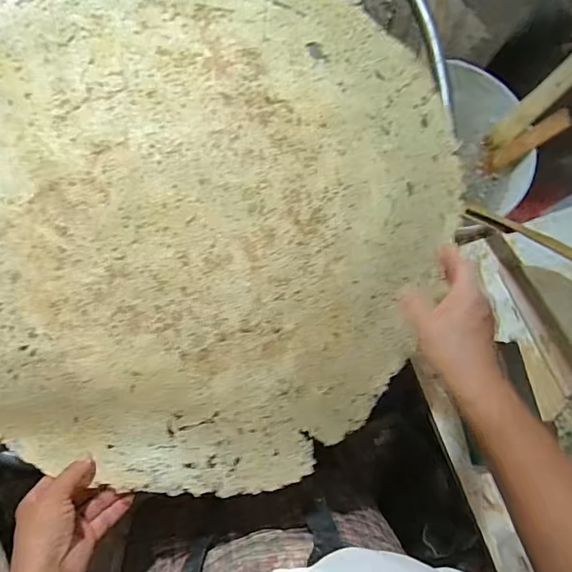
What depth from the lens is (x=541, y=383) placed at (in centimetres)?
73.2

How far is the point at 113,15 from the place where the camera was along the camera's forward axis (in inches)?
21.37

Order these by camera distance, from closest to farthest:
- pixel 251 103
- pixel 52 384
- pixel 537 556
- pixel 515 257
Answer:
1. pixel 537 556
2. pixel 52 384
3. pixel 251 103
4. pixel 515 257

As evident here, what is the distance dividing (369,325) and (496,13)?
0.678 m

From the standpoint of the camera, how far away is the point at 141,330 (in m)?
0.470

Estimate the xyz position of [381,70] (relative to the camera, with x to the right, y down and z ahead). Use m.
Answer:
(0.108, -0.249, 0.594)

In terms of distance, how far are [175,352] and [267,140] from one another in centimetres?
25.7

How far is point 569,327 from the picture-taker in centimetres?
74.8

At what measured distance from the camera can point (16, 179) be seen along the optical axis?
0.478 metres

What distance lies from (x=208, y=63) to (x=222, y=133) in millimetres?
84

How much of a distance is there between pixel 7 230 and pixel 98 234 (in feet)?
0.300

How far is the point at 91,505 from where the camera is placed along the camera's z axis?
16.60 inches

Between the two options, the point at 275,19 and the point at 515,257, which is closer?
the point at 275,19

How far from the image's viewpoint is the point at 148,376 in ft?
1.523

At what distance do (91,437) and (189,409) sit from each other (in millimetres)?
104

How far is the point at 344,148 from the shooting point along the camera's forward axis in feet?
1.836

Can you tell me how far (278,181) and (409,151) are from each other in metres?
0.158

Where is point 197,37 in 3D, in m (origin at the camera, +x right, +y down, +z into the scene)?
(-0.104, -0.279, 0.558)

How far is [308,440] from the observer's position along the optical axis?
0.491 meters

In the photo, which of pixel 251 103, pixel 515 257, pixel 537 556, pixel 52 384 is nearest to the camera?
pixel 537 556

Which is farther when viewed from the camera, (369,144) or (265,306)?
(369,144)

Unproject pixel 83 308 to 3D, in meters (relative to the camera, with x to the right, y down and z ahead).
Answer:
(-0.208, 0.024, 0.464)
